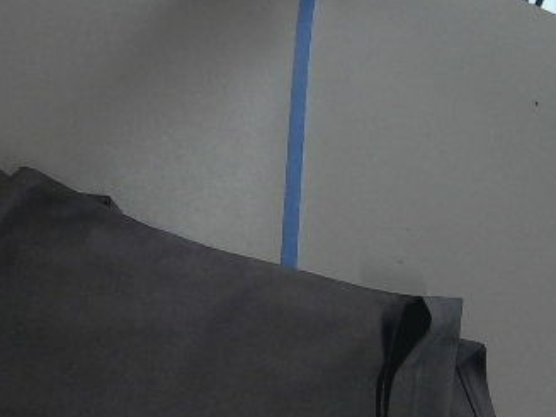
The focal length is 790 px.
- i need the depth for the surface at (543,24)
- 0.595 metres
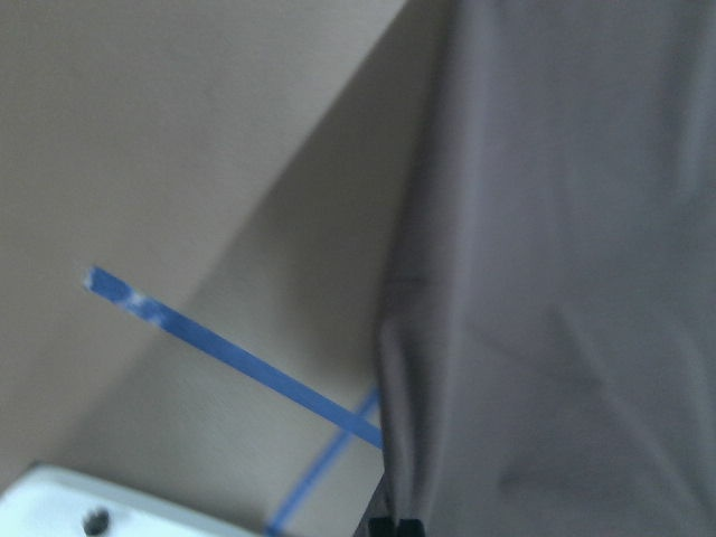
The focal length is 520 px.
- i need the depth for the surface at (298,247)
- 0.229 metres
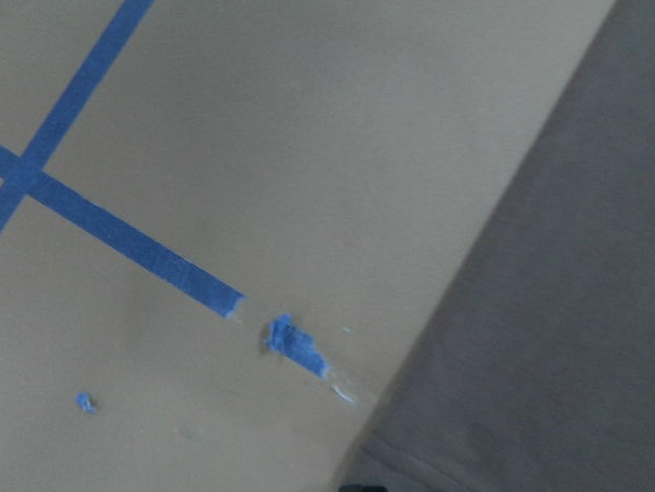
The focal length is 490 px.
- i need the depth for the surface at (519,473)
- 0.159 metres
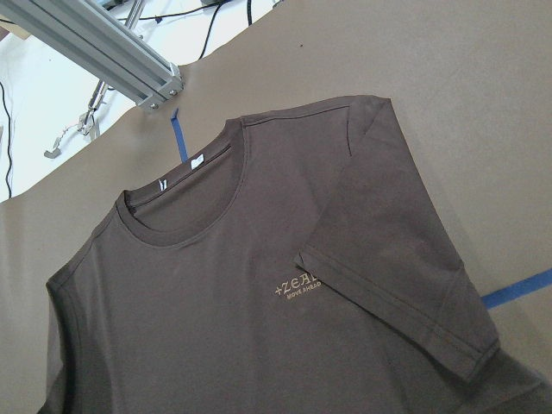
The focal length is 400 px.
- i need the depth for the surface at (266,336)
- 0.371 metres
